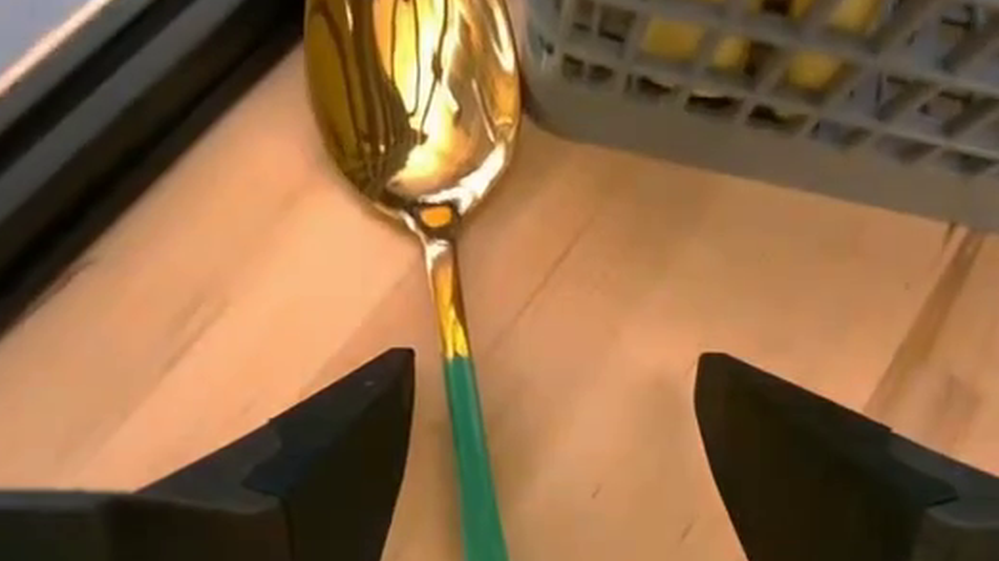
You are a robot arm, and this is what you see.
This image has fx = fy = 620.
Give me the side offset to the green handle at (x=472, y=460), measured from the fingertips. Give it in inches. Answer in a sentence.
It comes to 0.5 inches to the left.

